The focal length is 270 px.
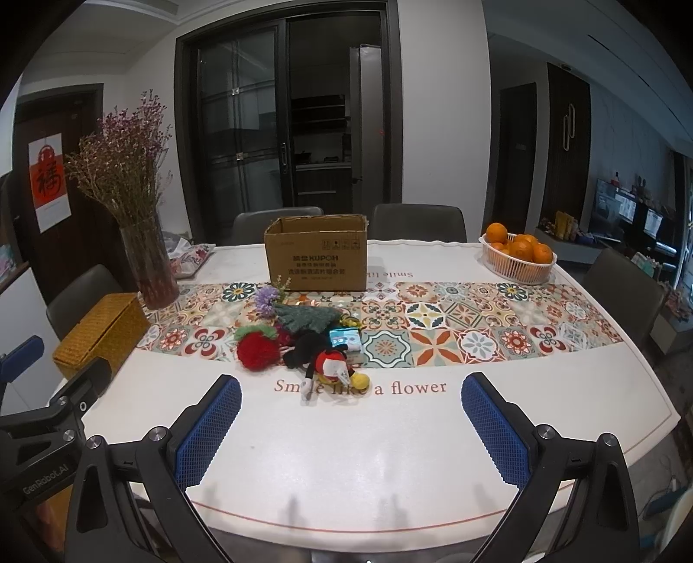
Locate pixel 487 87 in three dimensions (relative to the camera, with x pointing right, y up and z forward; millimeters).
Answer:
(873, 1351, 1135)

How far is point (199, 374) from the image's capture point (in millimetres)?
420

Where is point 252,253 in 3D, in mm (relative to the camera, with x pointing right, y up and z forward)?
(-337, 154, 869)

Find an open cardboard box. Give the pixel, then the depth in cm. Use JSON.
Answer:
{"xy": [318, 253], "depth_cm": 58.7}

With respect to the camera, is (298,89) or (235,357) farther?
(298,89)

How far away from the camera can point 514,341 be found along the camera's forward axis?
46.8 cm

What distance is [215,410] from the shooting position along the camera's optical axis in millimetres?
85

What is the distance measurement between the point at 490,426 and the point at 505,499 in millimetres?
296

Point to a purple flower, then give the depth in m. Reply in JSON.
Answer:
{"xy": [267, 298], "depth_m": 0.537}

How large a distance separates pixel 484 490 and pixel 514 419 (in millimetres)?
291

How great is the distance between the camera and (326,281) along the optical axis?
24.73 inches

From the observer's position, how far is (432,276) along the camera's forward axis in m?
0.698

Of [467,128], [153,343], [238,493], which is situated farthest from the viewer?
[467,128]

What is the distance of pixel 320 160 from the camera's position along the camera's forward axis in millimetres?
3509

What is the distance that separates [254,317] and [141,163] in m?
0.481

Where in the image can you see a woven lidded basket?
(102, 334)

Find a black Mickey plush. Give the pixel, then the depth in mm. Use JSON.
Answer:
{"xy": [323, 353], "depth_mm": 383}

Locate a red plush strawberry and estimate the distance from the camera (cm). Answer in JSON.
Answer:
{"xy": [257, 350], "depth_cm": 41.9}

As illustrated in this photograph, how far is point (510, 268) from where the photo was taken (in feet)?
2.156

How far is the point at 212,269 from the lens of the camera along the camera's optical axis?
30.73 inches

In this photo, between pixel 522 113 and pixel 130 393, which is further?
pixel 522 113

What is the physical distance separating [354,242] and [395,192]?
47.67 inches
